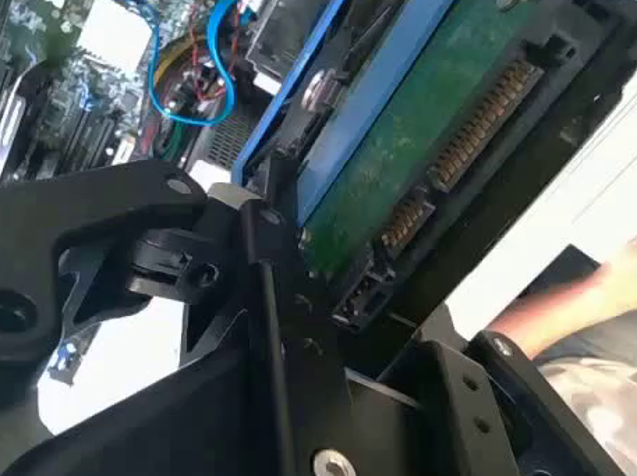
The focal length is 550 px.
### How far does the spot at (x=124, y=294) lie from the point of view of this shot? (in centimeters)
10.9 centimeters

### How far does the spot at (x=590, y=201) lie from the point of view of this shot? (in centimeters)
52.2 centimeters

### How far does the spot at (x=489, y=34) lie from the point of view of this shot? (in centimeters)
10.1 centimeters

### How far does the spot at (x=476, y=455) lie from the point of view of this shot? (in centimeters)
8.2 centimeters

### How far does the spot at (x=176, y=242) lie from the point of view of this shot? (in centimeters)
10.8 centimeters

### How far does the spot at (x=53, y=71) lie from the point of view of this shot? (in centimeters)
41.6 centimeters

